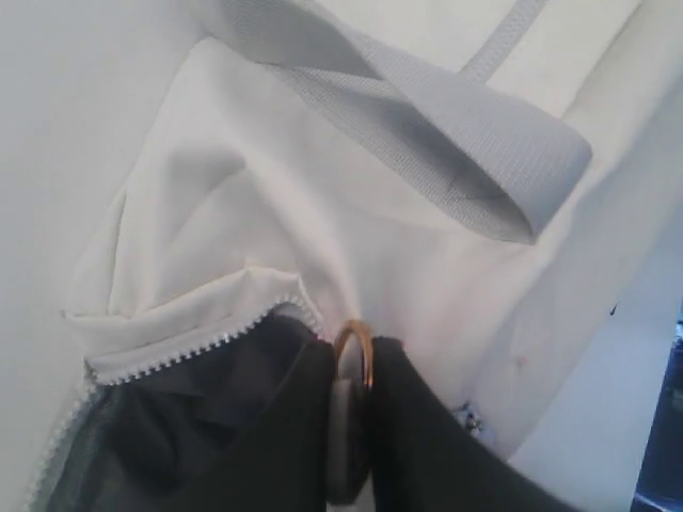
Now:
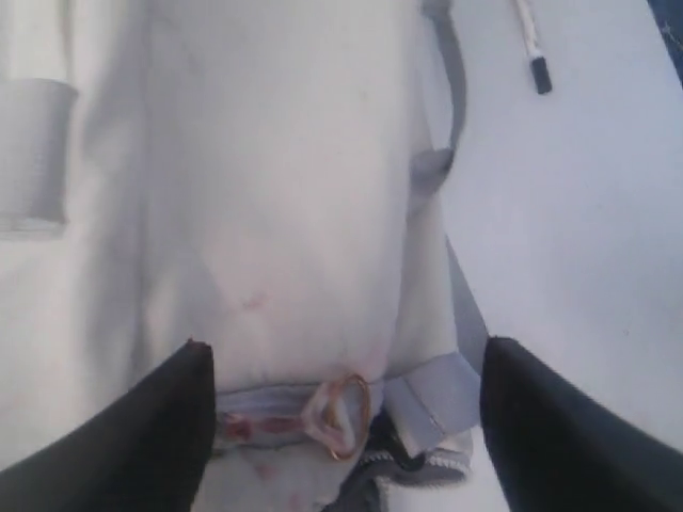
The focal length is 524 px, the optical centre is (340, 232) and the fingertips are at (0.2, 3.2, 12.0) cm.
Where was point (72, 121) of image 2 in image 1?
[579, 182]
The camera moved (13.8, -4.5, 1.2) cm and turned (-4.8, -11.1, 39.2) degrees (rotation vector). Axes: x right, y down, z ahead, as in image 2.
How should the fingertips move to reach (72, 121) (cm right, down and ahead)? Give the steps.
Match in image 1: (579, 182)
Lens distortion: small
Corrected for the turn = (579, 182) rotated by (4.8, 11.1, -39.2) degrees = (598, -62)
Disparity in x = 598 − 72 = 526 px
Pixels from centre = 598 − 340 = 258 px
Depth = (focal length × move right − pixels from centre × move ahead) / disparity = (524 × 13.8 − 258 × 1.2) / 526 = (7231.2 − 309.6) / 526 = 6921.6 / 526 = 13.2 cm
Right of the camera = (x − centre x) × depth / focal length = (72 − 340) × 13.2 / 524 = -6.8 cm
Down from the camera = (y − centre y) × depth / focal length = (121 − 232) × 13.2 / 524 = -2.8 cm
Offset = (right, down, depth) − fingertips = (-6.8, -2.8, 13.2) − (0.2, 3.2, 12.0) = (-7.0, -6.0, 1.2) cm
Between the fingers? no
